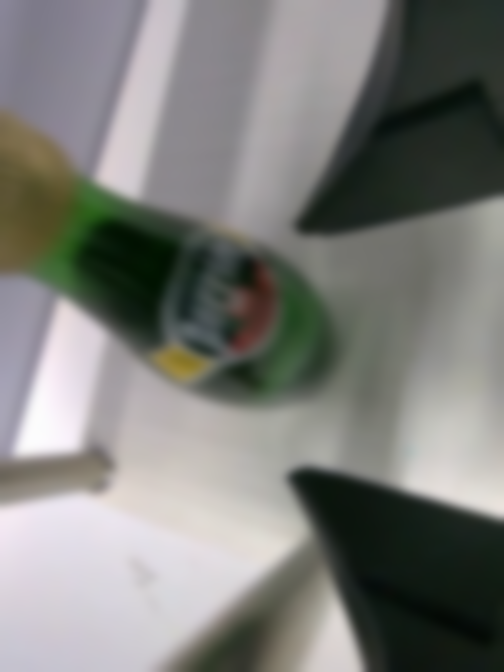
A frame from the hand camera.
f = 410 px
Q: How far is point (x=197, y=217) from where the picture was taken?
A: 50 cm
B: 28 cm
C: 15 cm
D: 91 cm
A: B
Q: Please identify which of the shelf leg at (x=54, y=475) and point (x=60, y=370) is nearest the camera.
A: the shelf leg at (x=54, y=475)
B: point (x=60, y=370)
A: A
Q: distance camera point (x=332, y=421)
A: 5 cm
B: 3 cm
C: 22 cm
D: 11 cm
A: C
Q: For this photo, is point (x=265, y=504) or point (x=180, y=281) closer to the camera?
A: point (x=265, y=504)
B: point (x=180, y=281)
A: B
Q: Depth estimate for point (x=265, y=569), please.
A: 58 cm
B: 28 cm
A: B
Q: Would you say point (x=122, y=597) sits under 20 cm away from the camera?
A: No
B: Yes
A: A
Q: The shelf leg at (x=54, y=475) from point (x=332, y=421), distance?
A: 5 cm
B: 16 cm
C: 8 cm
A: B
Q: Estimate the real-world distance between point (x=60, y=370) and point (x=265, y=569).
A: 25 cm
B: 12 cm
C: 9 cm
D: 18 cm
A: A
